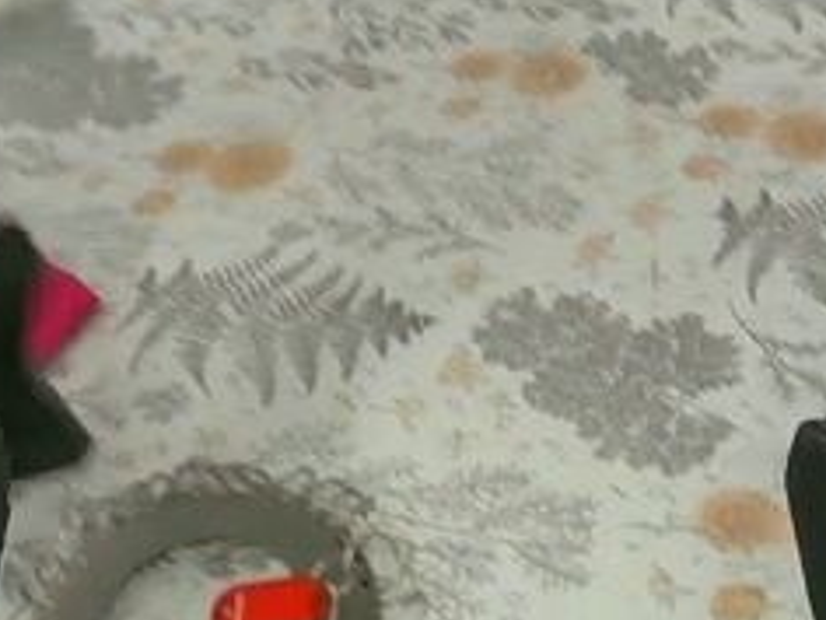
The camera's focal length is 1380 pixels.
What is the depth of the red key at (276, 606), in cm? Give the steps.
True size: about 4.7 cm
Edge pixels: (211, 615), (329, 600)
Apparent size = sqrt((329 - 211)^2 + (615 - 600)^2) = 119 px
Distance from the camera = focal length * true size / apparent size = 1380 * 4.7 / 119 = 54.5 cm
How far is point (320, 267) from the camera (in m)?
0.67
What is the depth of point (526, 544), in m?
0.54
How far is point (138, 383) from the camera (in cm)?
63.3
